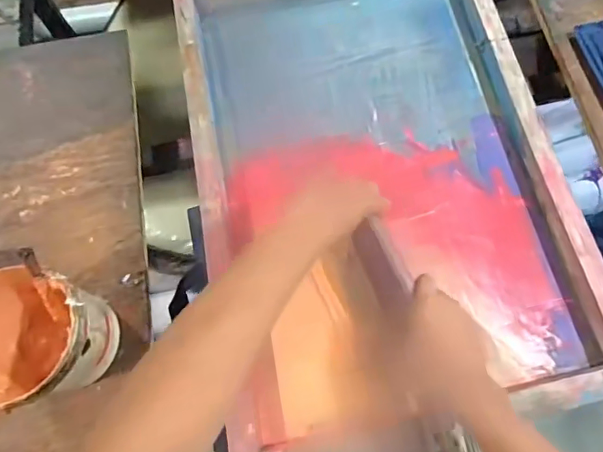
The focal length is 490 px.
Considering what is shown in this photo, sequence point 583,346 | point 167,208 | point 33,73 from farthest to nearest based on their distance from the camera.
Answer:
point 167,208 > point 33,73 > point 583,346

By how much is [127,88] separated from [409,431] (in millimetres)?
585

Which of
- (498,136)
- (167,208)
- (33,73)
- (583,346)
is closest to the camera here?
(583,346)

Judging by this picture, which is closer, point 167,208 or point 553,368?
point 553,368

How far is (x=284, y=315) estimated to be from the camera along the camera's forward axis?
22.99 inches

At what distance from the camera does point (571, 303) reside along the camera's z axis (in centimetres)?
55.8

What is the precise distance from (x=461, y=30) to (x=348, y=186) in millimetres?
373

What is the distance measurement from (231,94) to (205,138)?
0.339 feet

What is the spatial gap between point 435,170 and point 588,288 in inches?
8.92

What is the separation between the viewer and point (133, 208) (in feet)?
2.132

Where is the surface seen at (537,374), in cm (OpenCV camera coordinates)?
(26.8, 16.7, 54.7)

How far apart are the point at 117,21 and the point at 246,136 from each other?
3.376 ft

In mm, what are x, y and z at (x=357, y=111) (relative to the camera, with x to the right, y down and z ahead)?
(80, -161, 668)

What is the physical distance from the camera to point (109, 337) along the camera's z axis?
56.6 cm

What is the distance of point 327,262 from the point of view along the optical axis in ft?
1.891

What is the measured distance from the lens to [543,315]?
1.859ft

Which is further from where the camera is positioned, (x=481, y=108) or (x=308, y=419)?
(x=481, y=108)

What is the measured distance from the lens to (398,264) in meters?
0.511

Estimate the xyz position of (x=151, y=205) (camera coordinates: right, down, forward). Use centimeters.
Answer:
(-33.9, -4.9, 113.6)

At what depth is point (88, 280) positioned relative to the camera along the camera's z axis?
0.629m

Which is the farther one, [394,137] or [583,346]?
[394,137]

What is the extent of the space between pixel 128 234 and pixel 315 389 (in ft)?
0.989

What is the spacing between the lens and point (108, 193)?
0.646 metres
